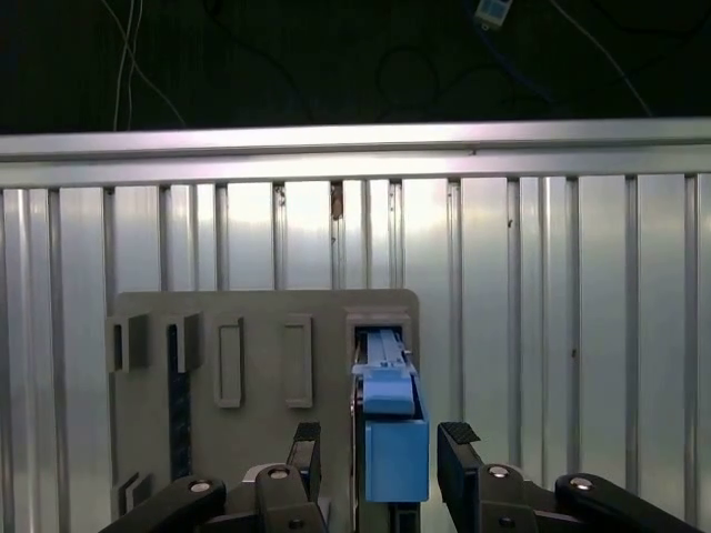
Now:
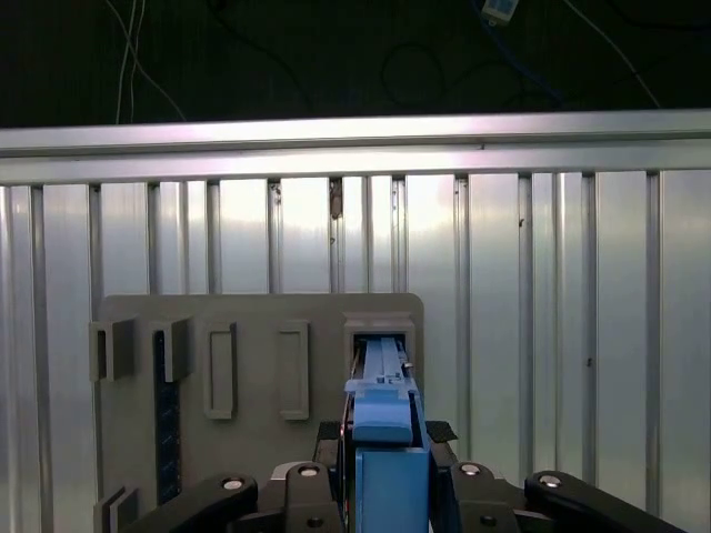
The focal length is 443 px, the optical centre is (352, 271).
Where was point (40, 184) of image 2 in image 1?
[57, 187]
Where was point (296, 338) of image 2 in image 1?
[300, 331]
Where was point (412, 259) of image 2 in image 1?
[408, 258]
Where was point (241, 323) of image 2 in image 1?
[248, 317]
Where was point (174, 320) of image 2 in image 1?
[186, 315]
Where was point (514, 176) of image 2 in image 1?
[504, 179]
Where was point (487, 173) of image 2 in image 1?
[478, 177]
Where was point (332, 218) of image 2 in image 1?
[333, 219]
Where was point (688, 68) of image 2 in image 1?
[674, 72]
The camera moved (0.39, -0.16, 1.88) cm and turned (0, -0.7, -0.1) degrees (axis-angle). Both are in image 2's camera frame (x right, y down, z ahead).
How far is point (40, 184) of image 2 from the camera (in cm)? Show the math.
Same point in image 1: (57, 187)
Lens distortion: small
Corrected for the turn = (57, 187) rotated by (0, 0.7, 0.1) degrees = (65, 187)
Parallax in x = 65 - 40 = 25 px
Pixels from centre = 65 - 352 = -287 px
Depth = (focal length * move right - pixels from centre * move ahead) / parallax = (443 * 0.39 - (-287) * 1.88) / 25 = (172.77 - (-539.56)) / 25 = 712.33 / 25 = 28.5 cm
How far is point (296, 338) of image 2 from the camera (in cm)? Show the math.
Same point in image 1: (300, 331)
Lens distortion: small
Corrected for the turn = (300, 331) rotated by (0, 0.7, 0.1) degrees = (305, 331)
Parallax in x = 305 - 296 = 9 px, too small to triangulate
Depth by eye ~ 26.6 cm
